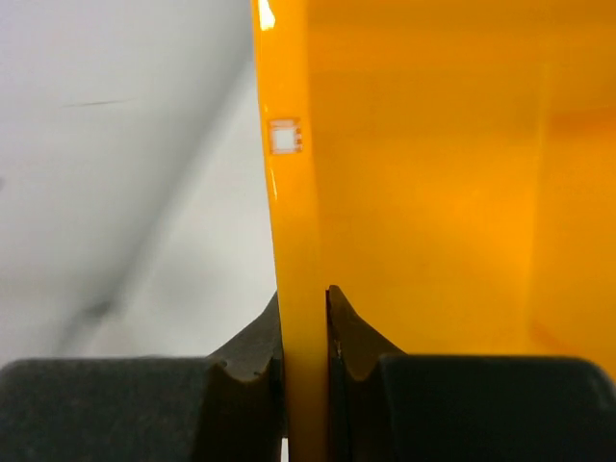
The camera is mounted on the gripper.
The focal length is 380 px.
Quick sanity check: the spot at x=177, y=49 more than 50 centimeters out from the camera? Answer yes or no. Yes
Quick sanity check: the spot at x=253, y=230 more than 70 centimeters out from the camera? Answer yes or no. No
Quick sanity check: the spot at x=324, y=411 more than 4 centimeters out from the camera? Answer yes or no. Yes
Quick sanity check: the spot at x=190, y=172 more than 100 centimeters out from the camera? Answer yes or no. No
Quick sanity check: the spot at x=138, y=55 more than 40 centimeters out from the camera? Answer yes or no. Yes
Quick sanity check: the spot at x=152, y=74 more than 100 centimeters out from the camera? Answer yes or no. No
